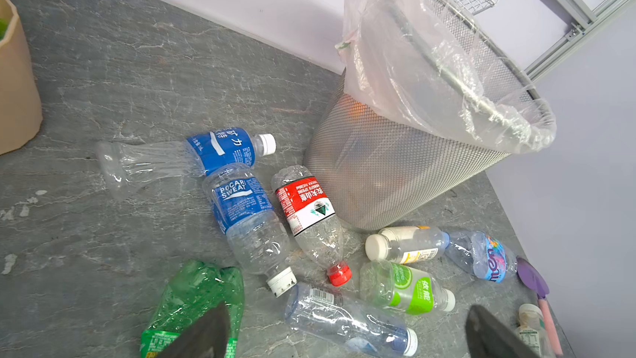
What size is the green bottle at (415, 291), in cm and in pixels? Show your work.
Real size ≈ 16.2 cm
Edges: (360, 278), (455, 301)
Size in the image = √((455 - 360)² + (301 - 278)²) = 98 px
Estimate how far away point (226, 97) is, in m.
0.443
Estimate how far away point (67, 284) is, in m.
0.239
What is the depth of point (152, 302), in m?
0.262
